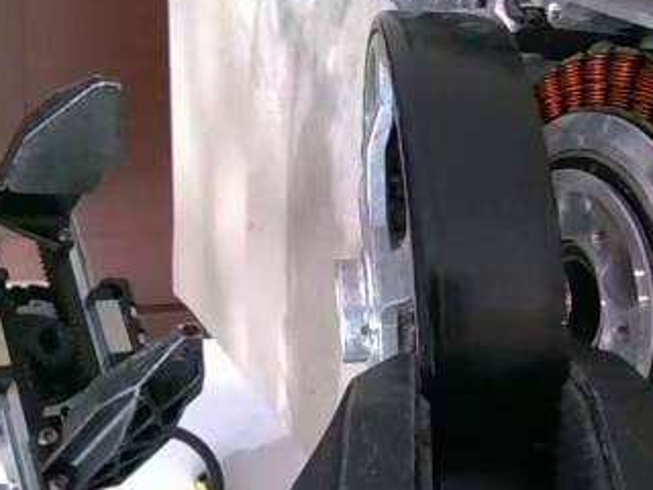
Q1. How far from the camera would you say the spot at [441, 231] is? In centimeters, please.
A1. Roughly 8 cm.

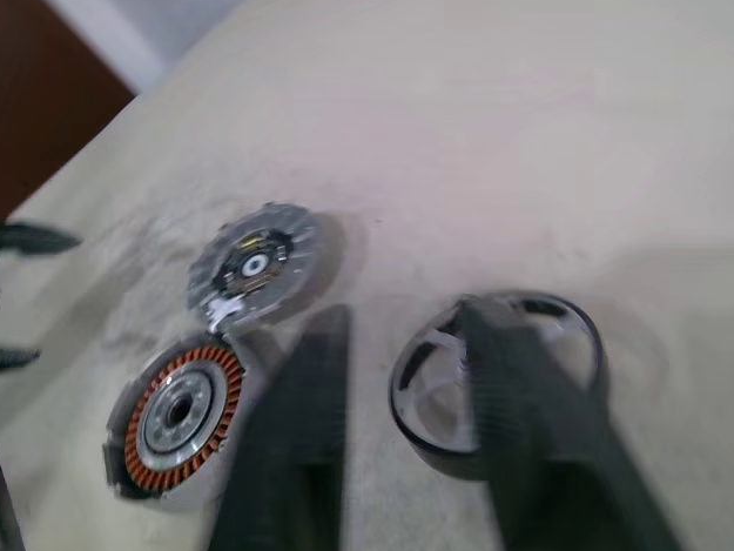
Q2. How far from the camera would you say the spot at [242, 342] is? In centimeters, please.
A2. Roughly 26 cm.

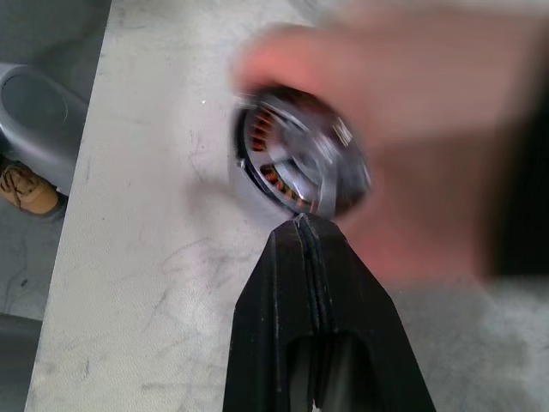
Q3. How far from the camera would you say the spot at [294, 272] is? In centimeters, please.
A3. Roughly 7 cm.

